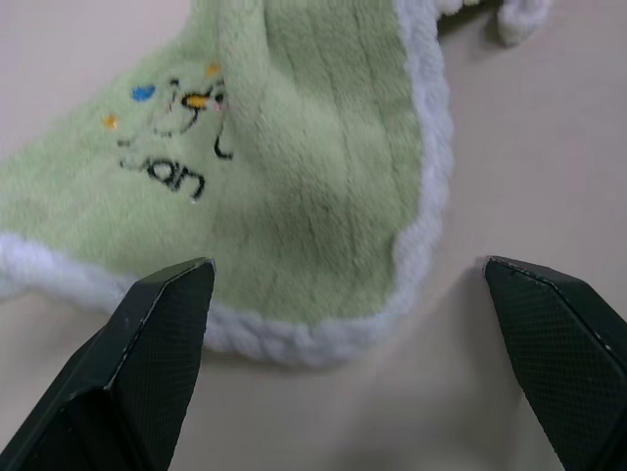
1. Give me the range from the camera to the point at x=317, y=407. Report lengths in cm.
9.2
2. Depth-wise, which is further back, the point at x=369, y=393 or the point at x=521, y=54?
point at x=521, y=54
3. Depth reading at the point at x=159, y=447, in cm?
6.6
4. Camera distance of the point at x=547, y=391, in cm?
7.4
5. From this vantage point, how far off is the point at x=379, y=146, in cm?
10.0
